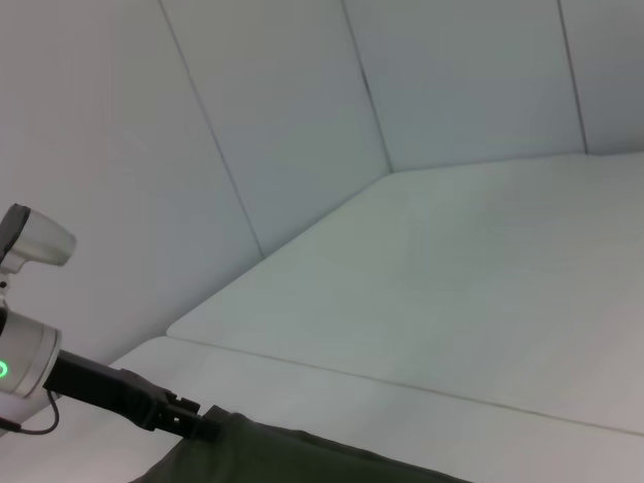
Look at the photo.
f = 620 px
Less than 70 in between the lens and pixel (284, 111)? yes
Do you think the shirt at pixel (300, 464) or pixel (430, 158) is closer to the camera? shirt at pixel (300, 464)
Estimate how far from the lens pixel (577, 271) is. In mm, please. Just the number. 664
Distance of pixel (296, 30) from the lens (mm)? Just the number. 1106
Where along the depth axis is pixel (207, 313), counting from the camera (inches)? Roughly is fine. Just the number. 37
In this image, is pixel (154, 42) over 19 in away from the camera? yes
